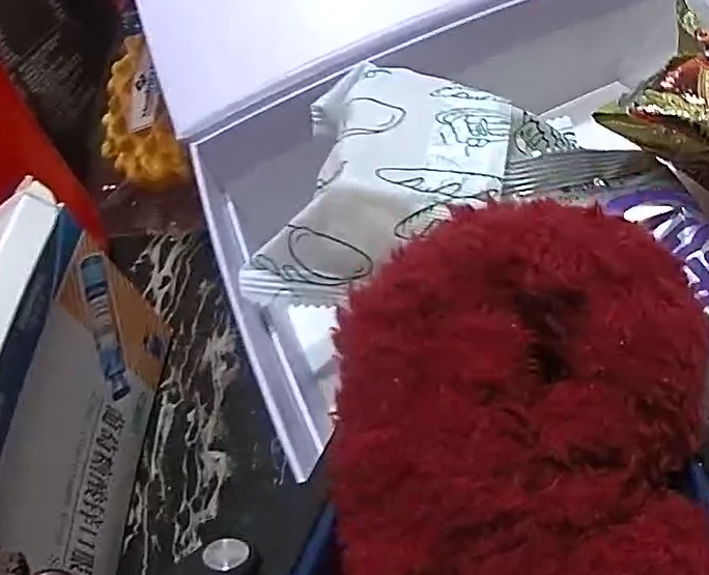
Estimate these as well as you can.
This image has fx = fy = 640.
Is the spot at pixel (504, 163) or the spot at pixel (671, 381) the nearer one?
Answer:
The spot at pixel (671, 381)
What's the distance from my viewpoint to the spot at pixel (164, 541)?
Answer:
7.2 inches
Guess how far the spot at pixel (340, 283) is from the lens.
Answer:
6.3 inches
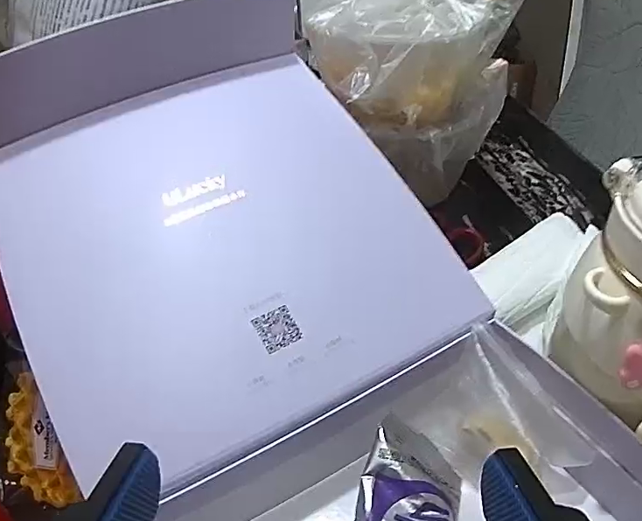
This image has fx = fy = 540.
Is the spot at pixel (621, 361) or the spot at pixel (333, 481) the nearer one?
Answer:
The spot at pixel (621, 361)
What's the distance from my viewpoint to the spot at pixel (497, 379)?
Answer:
9.9 inches
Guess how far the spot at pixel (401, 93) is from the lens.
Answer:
14.3 inches
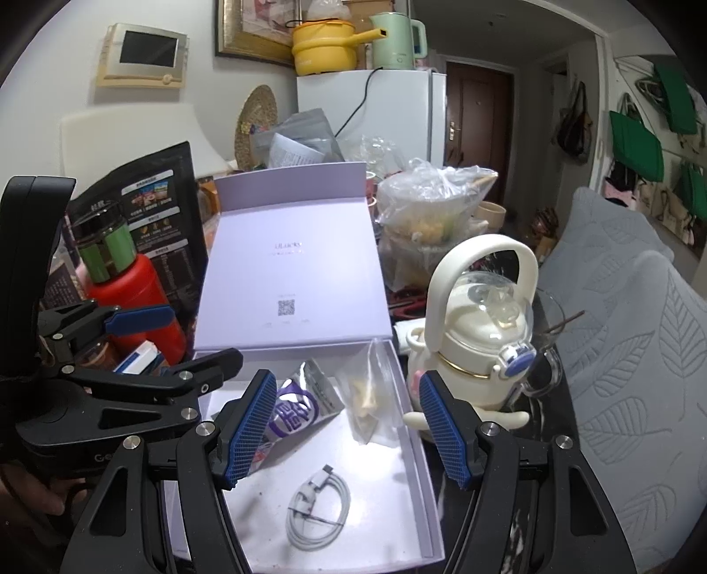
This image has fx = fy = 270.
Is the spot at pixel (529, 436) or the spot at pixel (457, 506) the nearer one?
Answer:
The spot at pixel (457, 506)
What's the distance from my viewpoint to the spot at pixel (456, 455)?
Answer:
2.9 inches
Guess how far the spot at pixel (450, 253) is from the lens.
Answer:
6.2 inches
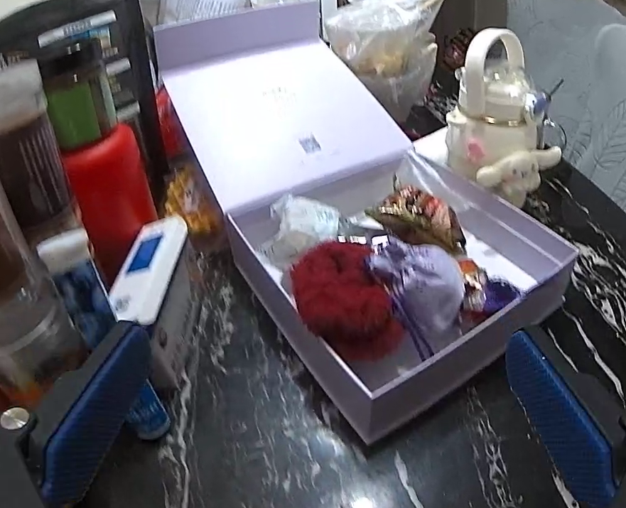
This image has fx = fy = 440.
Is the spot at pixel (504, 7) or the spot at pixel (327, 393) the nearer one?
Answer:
The spot at pixel (327, 393)
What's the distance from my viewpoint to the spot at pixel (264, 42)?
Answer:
19.9 inches
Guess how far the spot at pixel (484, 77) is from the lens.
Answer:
14.4 inches
